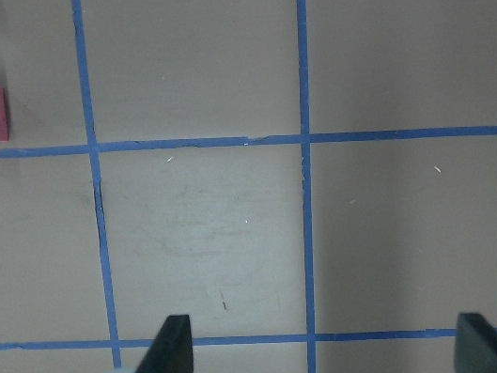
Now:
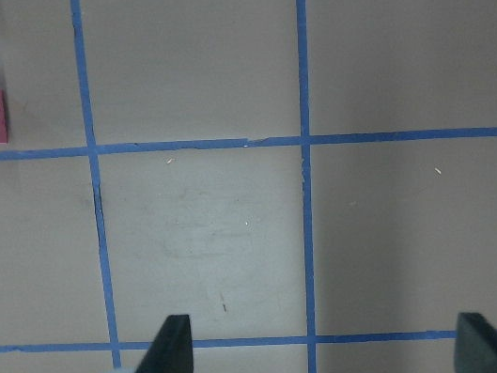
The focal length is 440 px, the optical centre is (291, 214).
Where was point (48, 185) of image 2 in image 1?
[49, 183]
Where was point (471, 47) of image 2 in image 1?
[470, 46]
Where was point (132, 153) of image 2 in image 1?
[132, 151]
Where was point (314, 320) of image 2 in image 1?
[313, 319]
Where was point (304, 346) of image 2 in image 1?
[304, 344]
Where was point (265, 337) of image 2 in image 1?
[265, 335]
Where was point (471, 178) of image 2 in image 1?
[470, 177]
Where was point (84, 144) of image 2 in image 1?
[84, 142]
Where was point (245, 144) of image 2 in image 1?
[245, 142]
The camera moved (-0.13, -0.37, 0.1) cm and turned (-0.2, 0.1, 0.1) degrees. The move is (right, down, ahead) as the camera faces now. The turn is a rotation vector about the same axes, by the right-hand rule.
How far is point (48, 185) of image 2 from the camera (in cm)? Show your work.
Same point in image 1: (49, 183)
Lens distortion: small
With the camera's turn undone = (49, 183) rotated by (0.2, -0.1, -0.1) degrees = (48, 182)
Parallax in y = 182 - 185 = -3 px, too small to triangulate
Estimated depth ≈ 50.0 cm
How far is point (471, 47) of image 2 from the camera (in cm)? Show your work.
Same point in image 1: (470, 46)
Lens distortion: small
With the camera's turn undone = (470, 46) rotated by (0.2, -0.1, -0.1) degrees = (469, 44)
Parallax in y = 44 - 47 = -3 px, too small to triangulate
Estimated depth ≈ 46.7 cm
